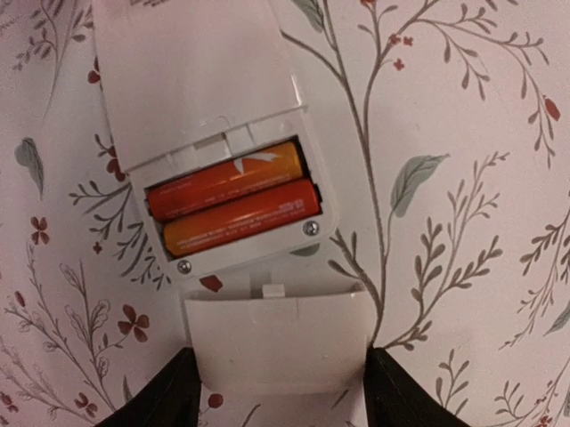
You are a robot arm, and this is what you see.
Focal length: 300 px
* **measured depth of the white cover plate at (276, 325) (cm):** 8.4
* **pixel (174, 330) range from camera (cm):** 9.6
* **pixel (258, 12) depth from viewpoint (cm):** 7.1
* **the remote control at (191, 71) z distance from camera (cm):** 7.3
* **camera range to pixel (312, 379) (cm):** 8.6
